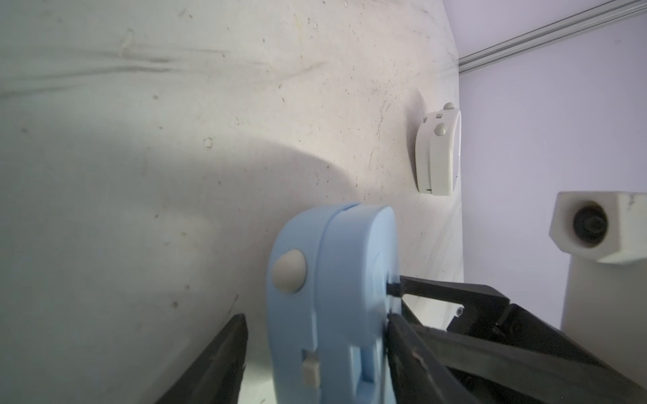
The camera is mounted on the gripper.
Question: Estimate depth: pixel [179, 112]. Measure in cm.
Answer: 8.5 cm

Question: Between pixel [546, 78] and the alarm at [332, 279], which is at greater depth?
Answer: pixel [546, 78]

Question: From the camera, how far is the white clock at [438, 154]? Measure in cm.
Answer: 25.6 cm

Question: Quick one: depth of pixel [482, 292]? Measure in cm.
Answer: 14.9 cm

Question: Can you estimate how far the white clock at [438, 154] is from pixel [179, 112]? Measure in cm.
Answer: 25.4 cm

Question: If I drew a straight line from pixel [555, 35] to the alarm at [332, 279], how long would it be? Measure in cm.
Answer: 81.7 cm

